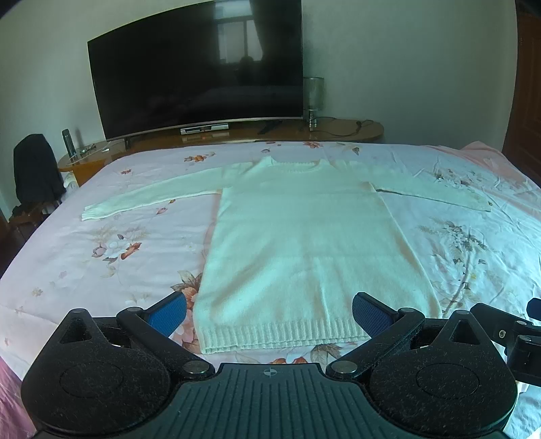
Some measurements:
distance camera to the large dark television located at column 199, row 74 - 41.8 inches
point column 239, row 322 camera depth - 12.5 inches
the pink floral sheet located at column 102, row 257 depth (from camera) - 16.4 inches
camera depth of the wooden console located at column 338, row 130 - 48.5 inches
depth of the lamp located at column 314, row 101 - 49.8 inches
larger camera distance point column 125, row 335 or the white knitted sweater located at column 297, row 237 - the white knitted sweater located at column 297, row 237
